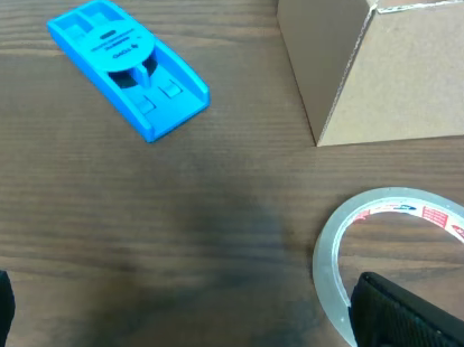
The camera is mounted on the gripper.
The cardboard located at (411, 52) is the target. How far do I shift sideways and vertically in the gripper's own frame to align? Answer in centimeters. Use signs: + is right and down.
[10.7, -4.5]
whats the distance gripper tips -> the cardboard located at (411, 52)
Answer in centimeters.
15.4
